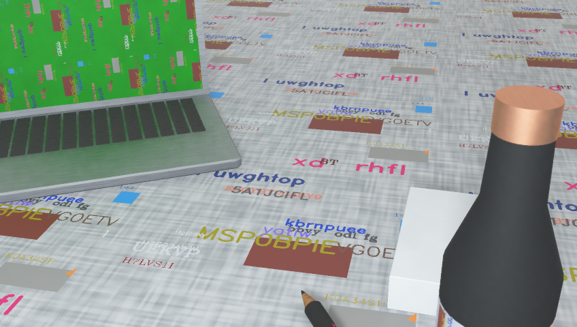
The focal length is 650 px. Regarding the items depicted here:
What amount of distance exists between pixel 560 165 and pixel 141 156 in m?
0.47

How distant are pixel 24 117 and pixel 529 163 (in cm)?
71.0

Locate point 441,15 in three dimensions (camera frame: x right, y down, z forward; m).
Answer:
(0.303, -0.294, 1.293)

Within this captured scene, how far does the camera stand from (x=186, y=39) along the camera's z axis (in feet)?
2.85

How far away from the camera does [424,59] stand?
105.5cm

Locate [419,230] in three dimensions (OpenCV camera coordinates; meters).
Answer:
(0.112, 0.057, 0.557)

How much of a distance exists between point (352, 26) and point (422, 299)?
0.82 meters

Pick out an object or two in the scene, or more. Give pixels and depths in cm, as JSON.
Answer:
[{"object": "bottle", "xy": [508, 223], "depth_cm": 30.7}, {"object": "laptop", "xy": [105, 96], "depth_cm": 86.6}]

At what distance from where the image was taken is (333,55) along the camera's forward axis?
1081 mm

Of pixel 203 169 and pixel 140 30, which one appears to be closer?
pixel 203 169

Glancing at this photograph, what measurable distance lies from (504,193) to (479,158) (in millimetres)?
456

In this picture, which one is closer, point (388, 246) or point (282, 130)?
point (388, 246)

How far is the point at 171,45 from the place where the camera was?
867 millimetres

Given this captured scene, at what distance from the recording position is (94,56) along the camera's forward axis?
0.84m

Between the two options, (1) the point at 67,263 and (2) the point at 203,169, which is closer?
(1) the point at 67,263

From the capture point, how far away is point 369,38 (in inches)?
45.78

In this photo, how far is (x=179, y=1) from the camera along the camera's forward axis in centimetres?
85.0

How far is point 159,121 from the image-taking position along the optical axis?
820 mm
